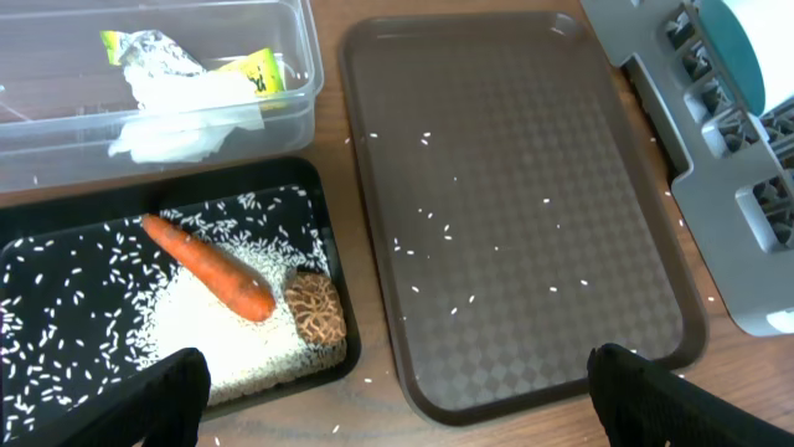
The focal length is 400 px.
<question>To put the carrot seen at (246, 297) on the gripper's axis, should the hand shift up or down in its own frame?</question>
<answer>down</answer>
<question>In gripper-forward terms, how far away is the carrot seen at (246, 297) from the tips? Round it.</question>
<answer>18 centimetres</answer>
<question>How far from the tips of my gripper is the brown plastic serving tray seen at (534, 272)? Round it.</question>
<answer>31 centimetres</answer>
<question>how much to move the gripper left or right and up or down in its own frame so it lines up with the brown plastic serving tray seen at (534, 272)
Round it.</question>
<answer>right 13 centimetres / down 14 centimetres</answer>
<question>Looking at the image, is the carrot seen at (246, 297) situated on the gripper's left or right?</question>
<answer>left</answer>
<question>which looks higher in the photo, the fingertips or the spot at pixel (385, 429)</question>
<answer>the fingertips</answer>
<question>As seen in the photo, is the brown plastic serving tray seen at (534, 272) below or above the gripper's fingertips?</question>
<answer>above</answer>
